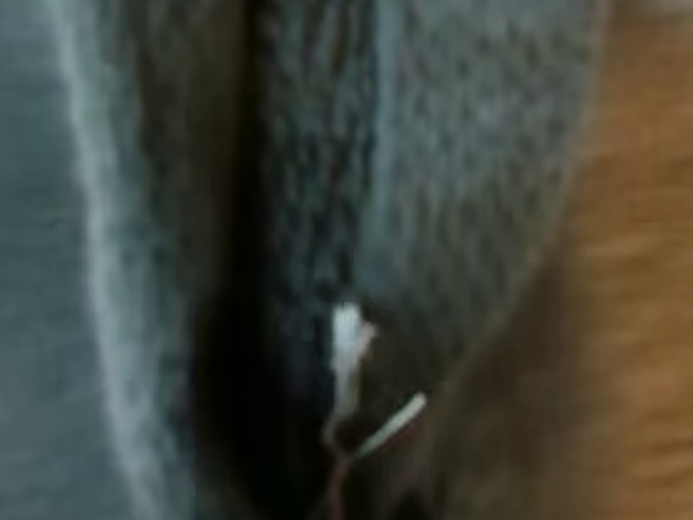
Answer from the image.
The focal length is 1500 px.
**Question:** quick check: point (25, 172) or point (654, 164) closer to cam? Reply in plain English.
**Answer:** point (25, 172)

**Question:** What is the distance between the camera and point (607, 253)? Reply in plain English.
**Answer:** Approximately 18 cm.

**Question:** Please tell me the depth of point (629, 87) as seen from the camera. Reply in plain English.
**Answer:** Roughly 20 cm.

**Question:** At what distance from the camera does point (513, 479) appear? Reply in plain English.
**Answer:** I'd say 15 cm.

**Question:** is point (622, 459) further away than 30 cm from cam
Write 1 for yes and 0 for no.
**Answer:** 0

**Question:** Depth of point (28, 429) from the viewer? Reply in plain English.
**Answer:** I'd say 16 cm.

